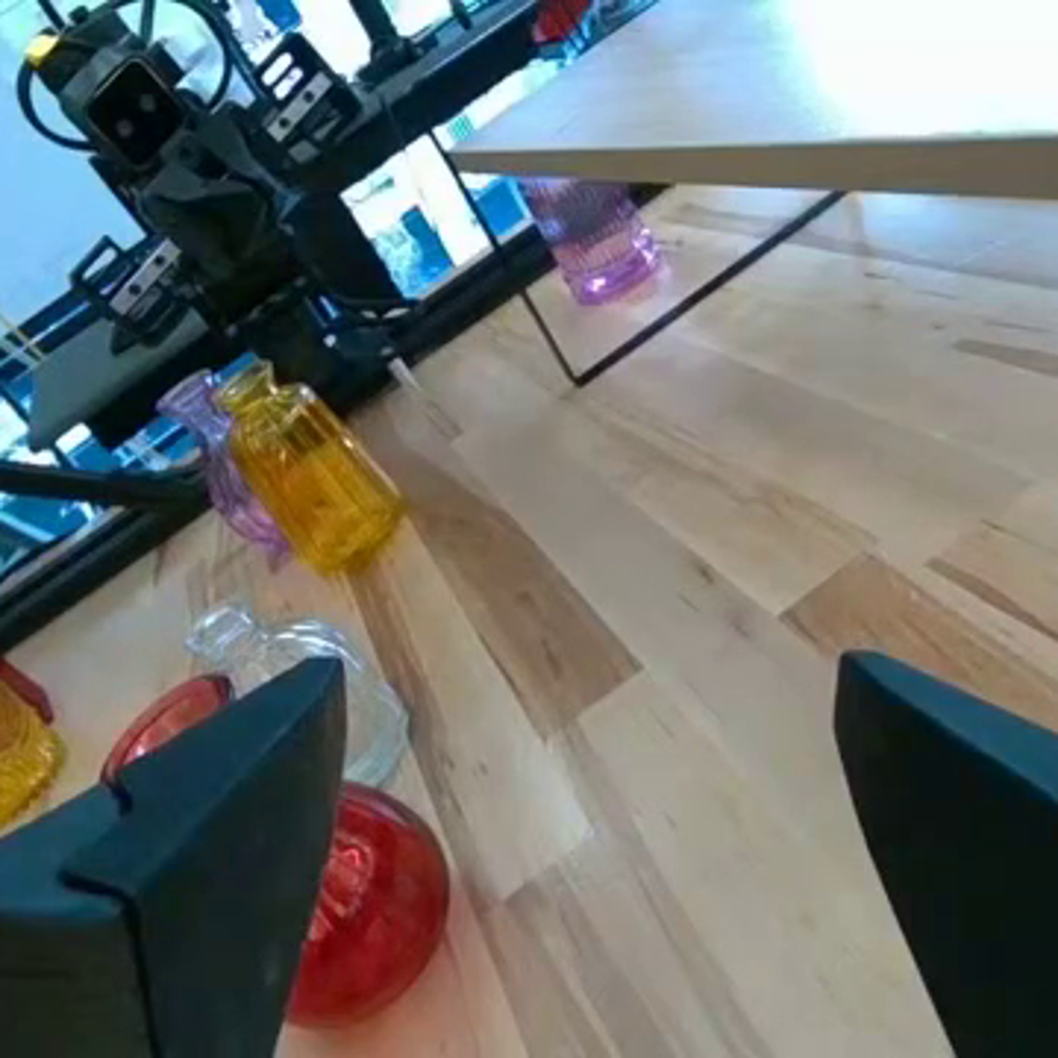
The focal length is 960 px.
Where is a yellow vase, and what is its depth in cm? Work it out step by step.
Position in the image: (321, 486)
Endpoints: (229, 380), (372, 552)
Apparent size = sqrt((372 - 229)^2 + (552 - 380)^2) = 224 px
Real size: about 11.7 cm
Distance = focal length * real size / apparent size = 960 * 11.7 / 224 = 50.1 cm
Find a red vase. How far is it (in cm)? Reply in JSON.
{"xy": [380, 912], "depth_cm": 26.6}
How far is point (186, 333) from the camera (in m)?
0.525
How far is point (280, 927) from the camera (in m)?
0.083
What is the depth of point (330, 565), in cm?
51.9
